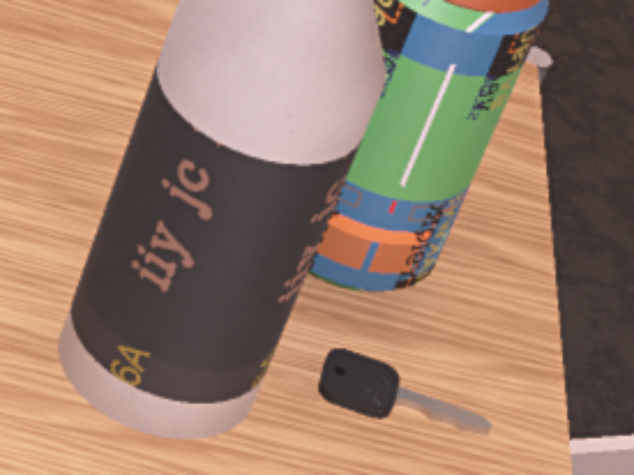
Q1. i need the depth for the point at [533, 74]
(Unit: m) No need to be exact. Leave out the unit.
A1. 1.20

Q2. Find the distance between the jar near [441, 70] and the camera. (Unit: m) No need to be exact. Leave out the unit.
A2. 1.00

Q3. Which is the more faraway one, the point at [526, 222] or the point at [171, 328]?
A3. point at [526, 222]

Q4. please estimate depth for the point at [35, 151]
(Unit: m) No need to be exact. Leave out the unit.
A4. 1.06

Q5. What distance separates the point at [51, 280] from the camera? (Unit: m) No need to be exact. Leave out the unit.
A5. 1.02

